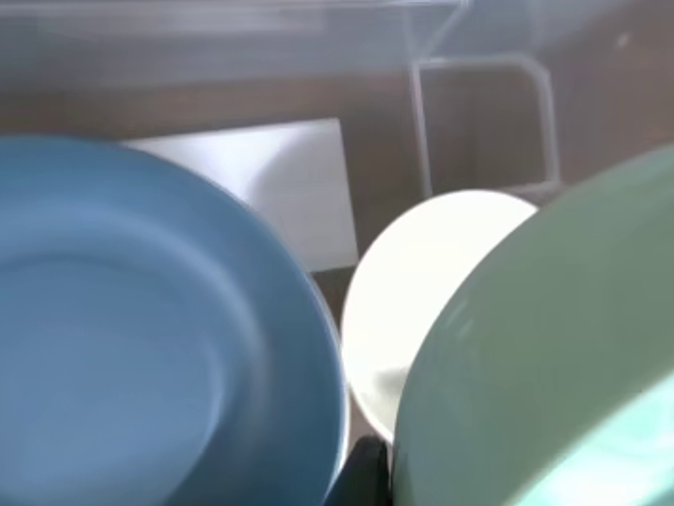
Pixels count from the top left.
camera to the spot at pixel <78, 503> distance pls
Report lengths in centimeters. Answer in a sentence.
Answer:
The depth of the spot at pixel <78, 503> is 26.1 centimeters.
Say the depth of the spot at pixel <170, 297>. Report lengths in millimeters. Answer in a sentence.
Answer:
The spot at pixel <170, 297> sits 260 millimeters from the camera.
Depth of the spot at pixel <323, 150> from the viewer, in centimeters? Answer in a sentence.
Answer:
The range from the camera to the spot at pixel <323, 150> is 29.4 centimeters.
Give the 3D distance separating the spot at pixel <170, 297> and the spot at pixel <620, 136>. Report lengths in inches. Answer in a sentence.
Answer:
Taking depth into account, the spot at pixel <170, 297> and the spot at pixel <620, 136> are 9.2 inches apart.
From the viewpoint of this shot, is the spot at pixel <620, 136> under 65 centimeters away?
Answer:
yes
